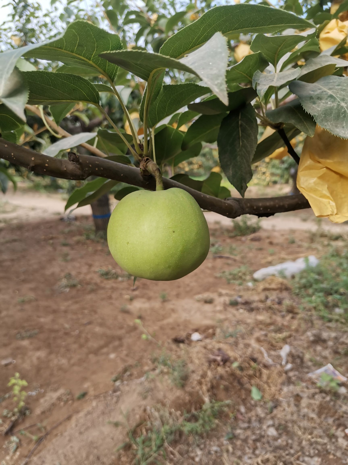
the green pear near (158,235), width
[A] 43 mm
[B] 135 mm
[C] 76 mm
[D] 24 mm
C

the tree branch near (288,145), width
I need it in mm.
6 mm

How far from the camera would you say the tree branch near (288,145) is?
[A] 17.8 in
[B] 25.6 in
A

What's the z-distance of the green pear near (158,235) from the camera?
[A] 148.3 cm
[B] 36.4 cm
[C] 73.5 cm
B

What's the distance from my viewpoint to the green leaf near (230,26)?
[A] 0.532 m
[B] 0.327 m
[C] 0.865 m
B

